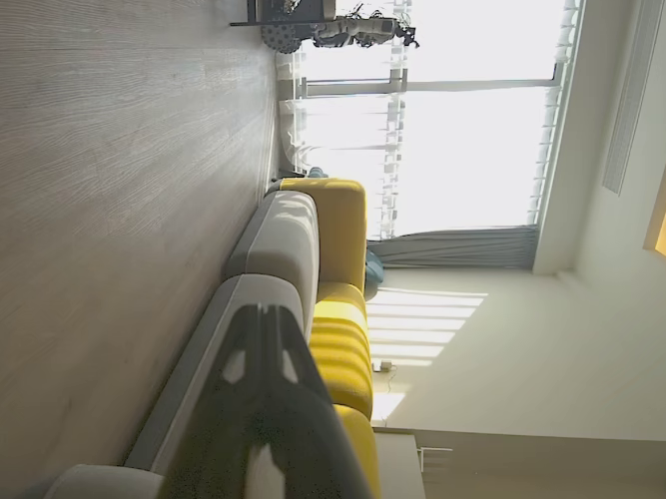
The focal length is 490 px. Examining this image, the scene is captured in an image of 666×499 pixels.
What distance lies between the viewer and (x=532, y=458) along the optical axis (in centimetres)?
267.2

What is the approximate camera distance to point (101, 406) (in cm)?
98.9

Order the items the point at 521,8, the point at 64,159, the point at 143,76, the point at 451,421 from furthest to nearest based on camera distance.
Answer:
1. the point at 521,8
2. the point at 451,421
3. the point at 143,76
4. the point at 64,159

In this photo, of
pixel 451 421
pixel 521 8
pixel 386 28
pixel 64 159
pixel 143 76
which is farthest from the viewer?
pixel 521 8

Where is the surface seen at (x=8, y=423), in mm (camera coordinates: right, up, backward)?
(-495, -267, -683)

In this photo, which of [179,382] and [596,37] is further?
[596,37]

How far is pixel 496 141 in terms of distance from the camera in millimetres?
4293

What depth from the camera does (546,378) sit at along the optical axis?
121.74 inches

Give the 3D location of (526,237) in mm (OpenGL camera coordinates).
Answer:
(1694, 107, -4545)

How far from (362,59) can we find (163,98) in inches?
115.31

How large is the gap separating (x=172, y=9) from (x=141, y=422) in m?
1.199

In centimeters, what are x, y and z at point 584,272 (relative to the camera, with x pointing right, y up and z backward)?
(217.4, -20.9, -450.5)

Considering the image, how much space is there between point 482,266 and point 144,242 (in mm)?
3840

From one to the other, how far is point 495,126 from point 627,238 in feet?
4.346

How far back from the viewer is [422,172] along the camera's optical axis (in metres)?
4.332

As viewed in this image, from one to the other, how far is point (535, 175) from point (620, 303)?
124.2 centimetres

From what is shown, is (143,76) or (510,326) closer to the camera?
(143,76)

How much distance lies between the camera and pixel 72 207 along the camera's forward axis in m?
0.874

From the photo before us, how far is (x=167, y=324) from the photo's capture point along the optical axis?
1406mm

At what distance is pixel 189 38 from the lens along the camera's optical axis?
5.262ft

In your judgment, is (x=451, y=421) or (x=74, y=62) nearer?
(x=74, y=62)

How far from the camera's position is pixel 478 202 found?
4.458 m

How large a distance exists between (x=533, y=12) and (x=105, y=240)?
13.166 feet
